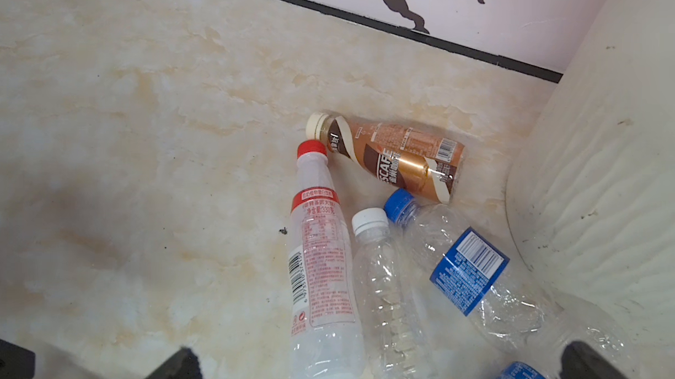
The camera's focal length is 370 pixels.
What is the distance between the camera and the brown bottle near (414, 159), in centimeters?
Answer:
34.2 centimeters
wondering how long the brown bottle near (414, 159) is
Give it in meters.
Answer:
0.160 meters
